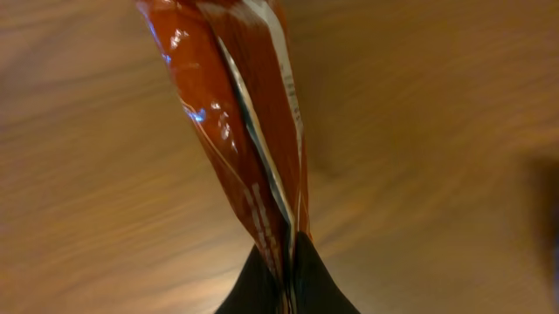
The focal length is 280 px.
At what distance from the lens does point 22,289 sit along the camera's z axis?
254 millimetres

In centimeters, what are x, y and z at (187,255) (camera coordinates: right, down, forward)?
(-8.1, 9.0, 25.5)

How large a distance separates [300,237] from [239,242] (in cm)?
18.1

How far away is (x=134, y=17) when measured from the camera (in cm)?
25.9

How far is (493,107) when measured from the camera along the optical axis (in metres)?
0.258

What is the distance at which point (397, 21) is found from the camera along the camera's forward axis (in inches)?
10.21

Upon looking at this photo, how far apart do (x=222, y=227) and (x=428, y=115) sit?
0.213m

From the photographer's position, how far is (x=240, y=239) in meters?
0.255

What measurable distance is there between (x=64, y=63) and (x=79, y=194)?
121 millimetres

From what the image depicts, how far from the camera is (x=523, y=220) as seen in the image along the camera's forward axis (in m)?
0.255

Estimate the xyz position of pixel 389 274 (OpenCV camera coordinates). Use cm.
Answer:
(10.2, 10.7, 25.4)

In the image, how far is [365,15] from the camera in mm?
260

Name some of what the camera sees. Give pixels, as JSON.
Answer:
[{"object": "red packet", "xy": [249, 131]}]

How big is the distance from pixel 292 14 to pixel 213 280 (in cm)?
25.3

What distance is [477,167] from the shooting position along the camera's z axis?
257mm
